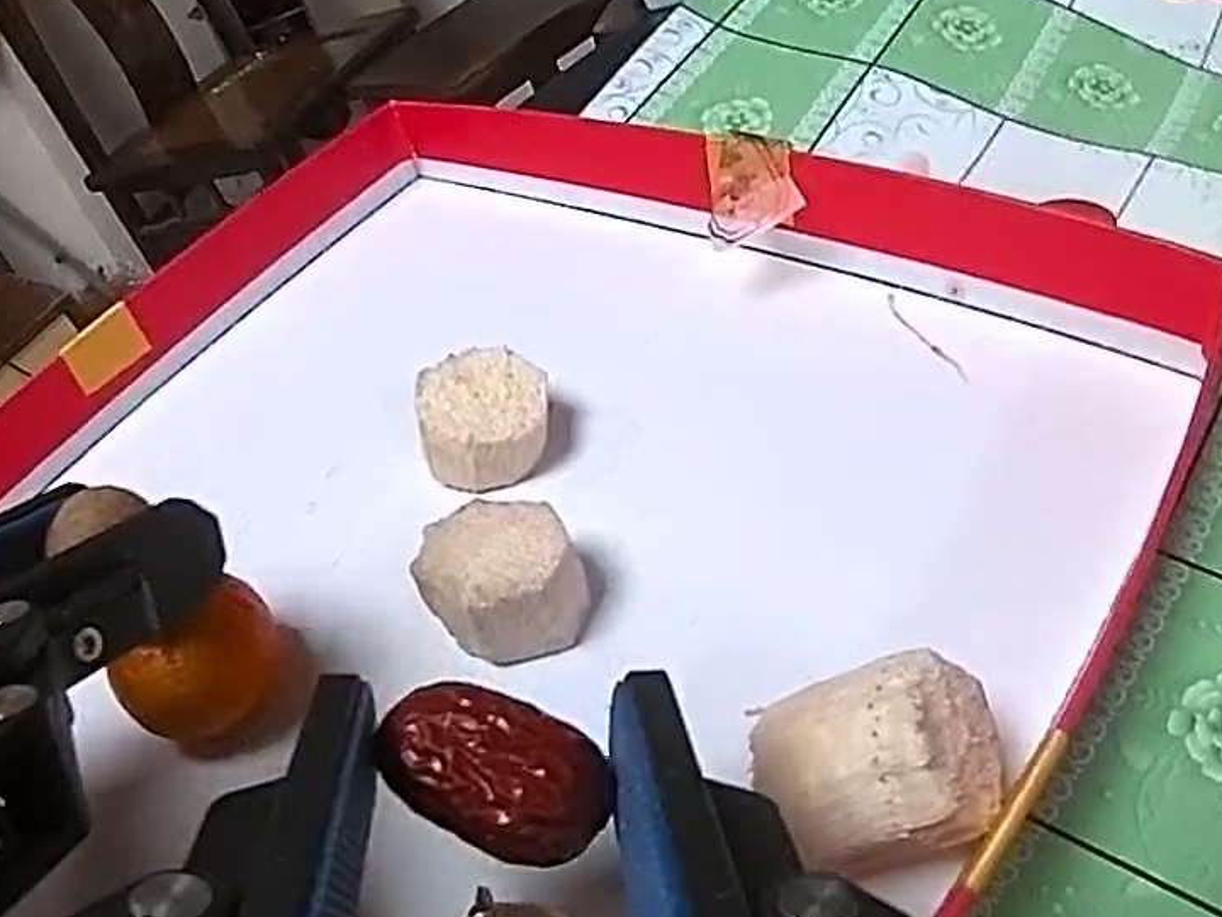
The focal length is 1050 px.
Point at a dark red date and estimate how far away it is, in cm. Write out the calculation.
Position in the image: (491, 770)
Edge pixels: (386, 718), (602, 826)
Apparent size = sqrt((602 - 386)^2 + (826 - 718)^2) = 241 px
Actual size: about 2.6 cm
Distance from the camera = focal length * actual size / apparent size = 1050 * 2.6 / 241 = 11.3 cm
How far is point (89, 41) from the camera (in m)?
1.489
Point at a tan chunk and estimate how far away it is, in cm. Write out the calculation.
Position in the image: (499, 571)
Edge pixels: (461, 506), (544, 655)
Apparent size = sqrt((544 - 461)^2 + (655 - 506)^2) = 171 px
Actual size: about 3.0 cm
Distance from the camera = focal length * actual size / apparent size = 1050 * 3.0 / 171 = 18.4 cm
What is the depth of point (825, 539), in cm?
18.3
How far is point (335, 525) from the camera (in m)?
0.227
